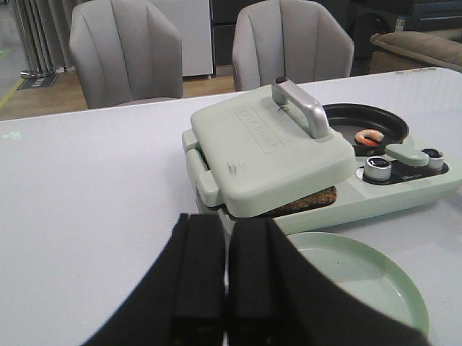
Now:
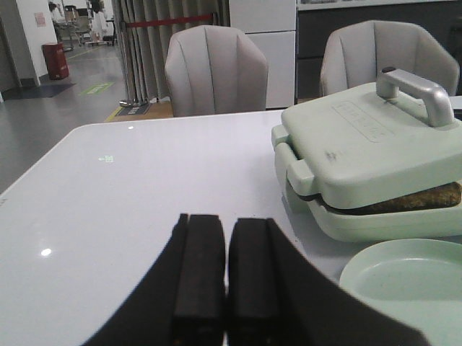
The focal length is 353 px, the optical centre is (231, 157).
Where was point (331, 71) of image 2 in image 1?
[242, 49]
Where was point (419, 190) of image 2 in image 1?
[302, 196]
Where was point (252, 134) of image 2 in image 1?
[166, 127]
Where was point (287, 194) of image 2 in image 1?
[198, 201]
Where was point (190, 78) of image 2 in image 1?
[98, 54]
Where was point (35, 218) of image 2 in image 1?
out of view
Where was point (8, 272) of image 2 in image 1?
out of view
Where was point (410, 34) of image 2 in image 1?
[312, 12]
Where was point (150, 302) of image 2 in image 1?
on the gripper
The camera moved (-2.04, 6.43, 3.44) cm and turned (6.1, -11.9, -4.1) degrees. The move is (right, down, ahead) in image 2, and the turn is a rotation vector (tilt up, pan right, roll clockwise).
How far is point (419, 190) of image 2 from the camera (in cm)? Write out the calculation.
Match in image 1: (302, 196)
Lens distortion: small
Without the rotation = (302, 196) rotated by (-6.1, 11.9, 4.1) degrees = (380, 247)
Parallax in y = 247 - 190 = 57 px
Pixels from centre = 247 - 157 = 90 px
Depth = (focal length * move down - pixels from centre * move ahead) / parallax = (353 * 6.43 - 90 * 3.44) / 57 = (2269.79 - 309.6) / 57 = 1960.19 / 57 = 34.4 cm
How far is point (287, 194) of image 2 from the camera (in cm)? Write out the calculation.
Match in image 1: (198, 201)
Lens distortion: small
Without the rotation = (198, 201) rotated by (-6.1, 11.9, 4.1) degrees = (267, 240)
Parallax in y = 240 - 194 = 46 px
Pixels from centre = 240 - 157 = 83 px
Depth = (focal length * move down - pixels from centre * move ahead) / parallax = (353 * 6.43 - 83 * 3.44) / 46 = (2269.79 - 285.52) / 46 = 1984.27 / 46 = 43.1 cm
